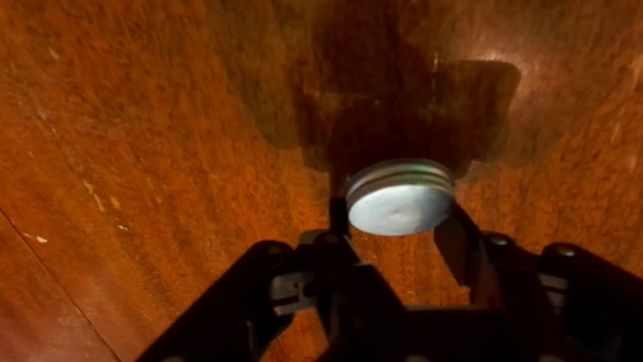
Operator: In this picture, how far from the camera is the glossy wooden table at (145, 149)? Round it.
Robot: 0.17 metres
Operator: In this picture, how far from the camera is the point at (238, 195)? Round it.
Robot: 0.18 metres
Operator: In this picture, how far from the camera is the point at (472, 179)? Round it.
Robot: 0.16 metres
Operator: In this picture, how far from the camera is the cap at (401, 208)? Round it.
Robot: 0.14 metres
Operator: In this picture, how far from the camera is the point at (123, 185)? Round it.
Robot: 0.18 metres
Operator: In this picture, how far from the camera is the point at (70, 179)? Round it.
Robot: 0.18 metres
